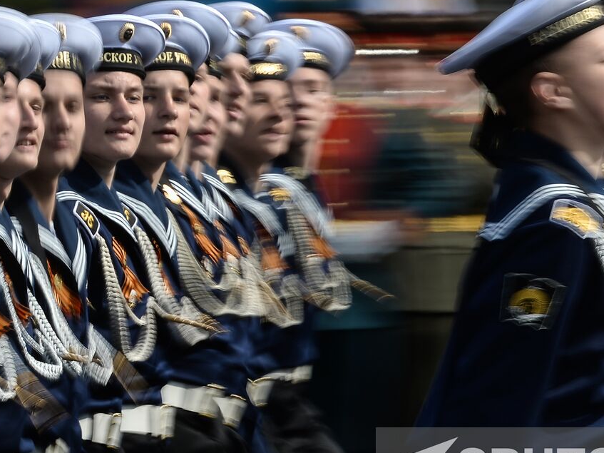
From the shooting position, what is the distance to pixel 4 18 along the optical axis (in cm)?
781

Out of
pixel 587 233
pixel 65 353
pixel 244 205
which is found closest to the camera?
pixel 587 233

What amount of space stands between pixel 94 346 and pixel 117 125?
80 cm

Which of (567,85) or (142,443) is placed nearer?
(567,85)

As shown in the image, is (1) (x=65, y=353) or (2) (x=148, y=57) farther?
(2) (x=148, y=57)

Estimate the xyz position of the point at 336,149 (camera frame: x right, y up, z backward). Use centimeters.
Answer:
(14, 32, -1455)

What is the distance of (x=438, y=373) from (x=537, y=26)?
0.82 m

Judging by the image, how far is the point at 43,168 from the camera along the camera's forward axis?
8.87m

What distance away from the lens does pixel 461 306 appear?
7.02 metres

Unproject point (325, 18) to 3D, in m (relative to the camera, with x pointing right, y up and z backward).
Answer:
(0.10, 0.90, -15.06)

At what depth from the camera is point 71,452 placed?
829 cm

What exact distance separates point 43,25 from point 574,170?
183 centimetres

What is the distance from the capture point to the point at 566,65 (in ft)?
24.2

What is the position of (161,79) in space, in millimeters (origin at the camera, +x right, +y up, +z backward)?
(-417, 436, -10320)

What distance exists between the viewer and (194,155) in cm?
1108

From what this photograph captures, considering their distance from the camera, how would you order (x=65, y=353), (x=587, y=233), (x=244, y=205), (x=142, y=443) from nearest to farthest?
(x=587, y=233), (x=65, y=353), (x=142, y=443), (x=244, y=205)

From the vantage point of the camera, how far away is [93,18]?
9.96 metres

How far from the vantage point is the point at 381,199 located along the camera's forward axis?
14318 mm

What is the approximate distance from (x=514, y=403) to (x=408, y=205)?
762cm

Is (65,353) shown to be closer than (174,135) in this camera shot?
Yes

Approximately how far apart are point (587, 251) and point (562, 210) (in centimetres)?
12

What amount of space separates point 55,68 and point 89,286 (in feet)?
2.56

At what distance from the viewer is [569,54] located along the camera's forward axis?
7406mm
